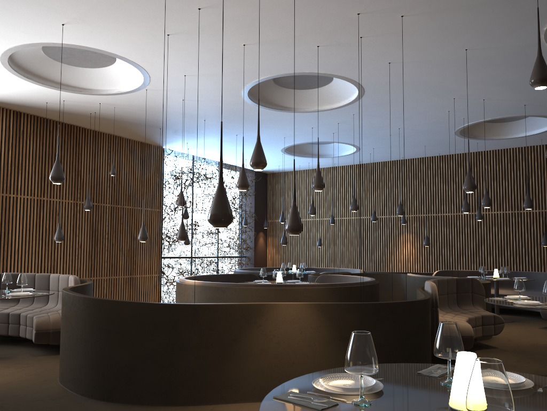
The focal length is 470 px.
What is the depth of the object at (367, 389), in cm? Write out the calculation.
Edge pixels: (312, 385), (382, 388)
Actual span ≈ 32.9 cm
Apparent span = √((382 − 312)² + (388 − 385)²) = 70 px
Depth = focal length × actual span ÷ apparent span = 470 × 32.9 ÷ 70 = 220.9 cm
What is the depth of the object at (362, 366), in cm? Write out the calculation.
Edge pixels: (358, 330), (364, 407)
Actual span ≈ 32.7 cm
Apparent span = √((364 − 358)² + (407 − 330)²) = 77 px
Depth = focal length × actual span ÷ apparent span = 470 × 32.7 ÷ 77 = 199.6 cm
